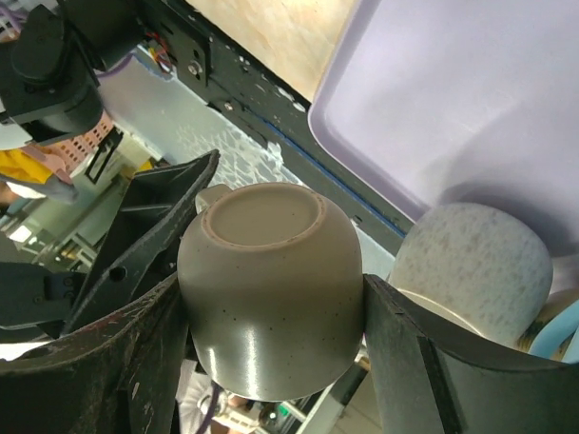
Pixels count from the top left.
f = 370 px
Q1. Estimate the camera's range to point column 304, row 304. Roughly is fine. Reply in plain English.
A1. The depth of point column 304, row 304 is 11 cm.

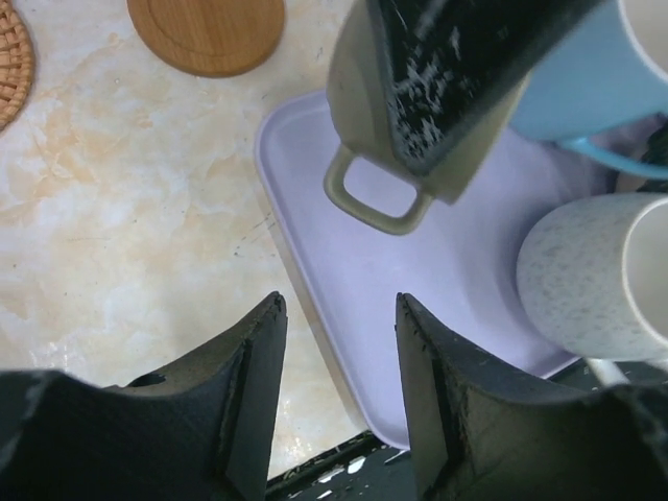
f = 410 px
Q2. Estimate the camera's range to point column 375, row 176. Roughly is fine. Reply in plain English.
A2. The depth of point column 375, row 176 is 26 cm.

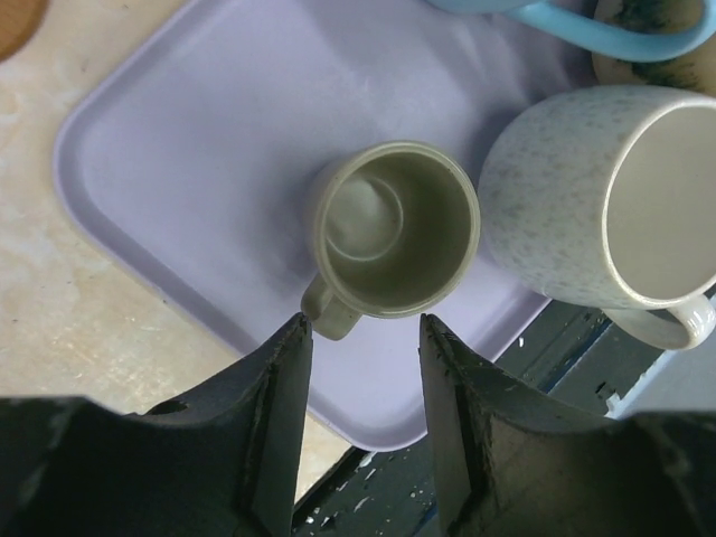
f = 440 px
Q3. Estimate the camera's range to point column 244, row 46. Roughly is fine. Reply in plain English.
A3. The depth of point column 244, row 46 is 18 cm.

